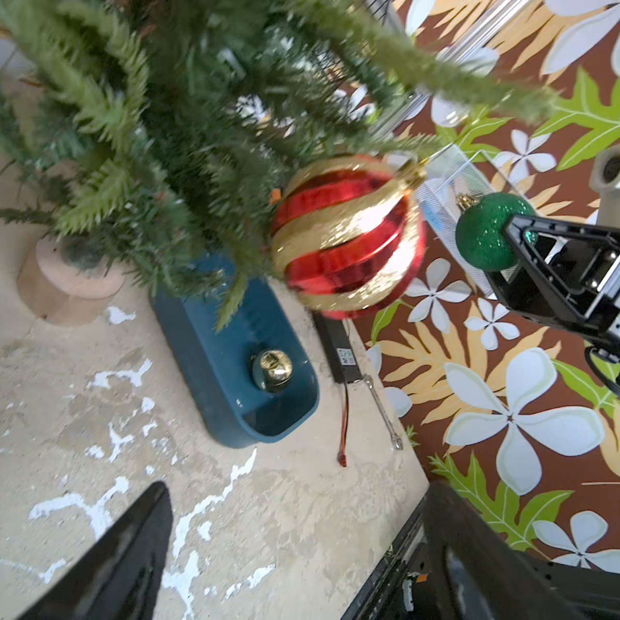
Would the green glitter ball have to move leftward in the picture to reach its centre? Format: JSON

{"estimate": "yes"}

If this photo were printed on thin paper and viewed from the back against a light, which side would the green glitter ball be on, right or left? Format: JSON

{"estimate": "left"}

